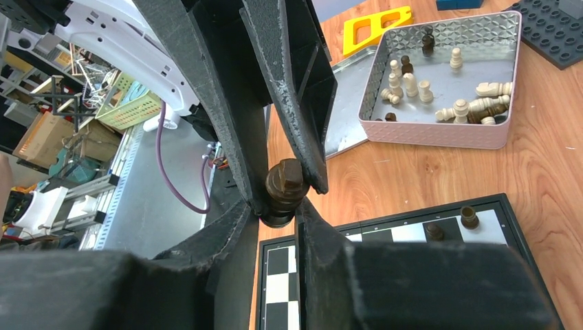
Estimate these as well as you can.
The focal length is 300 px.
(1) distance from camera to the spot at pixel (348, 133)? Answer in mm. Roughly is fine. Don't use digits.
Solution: Four hundred seventy-two millimetres
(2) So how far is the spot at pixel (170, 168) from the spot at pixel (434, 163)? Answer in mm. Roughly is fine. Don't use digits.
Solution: Five hundred eighty-one millimetres
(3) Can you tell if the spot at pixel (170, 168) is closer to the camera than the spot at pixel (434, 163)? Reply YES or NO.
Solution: NO
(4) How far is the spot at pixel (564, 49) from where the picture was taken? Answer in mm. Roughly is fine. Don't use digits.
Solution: Three hundred forty-nine millimetres
